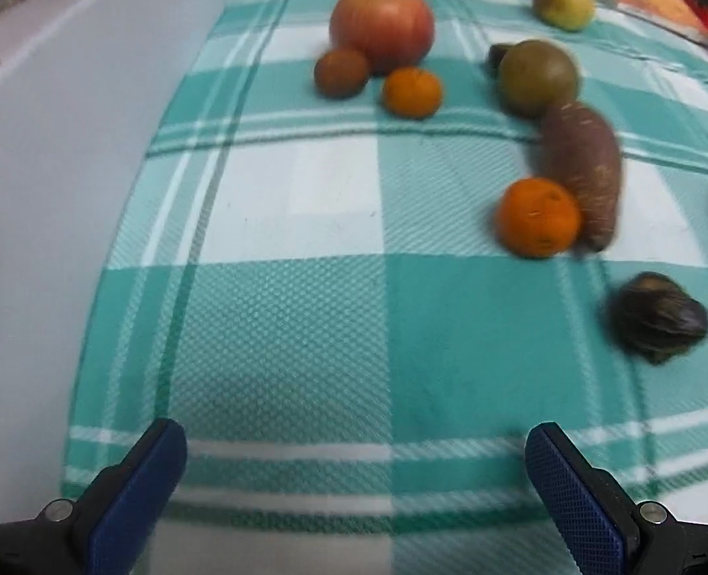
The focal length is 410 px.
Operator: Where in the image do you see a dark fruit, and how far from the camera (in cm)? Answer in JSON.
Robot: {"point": [659, 317], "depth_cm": 11.3}
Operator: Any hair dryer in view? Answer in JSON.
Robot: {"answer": false}
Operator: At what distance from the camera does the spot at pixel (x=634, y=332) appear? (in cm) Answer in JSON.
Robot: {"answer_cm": 12.1}
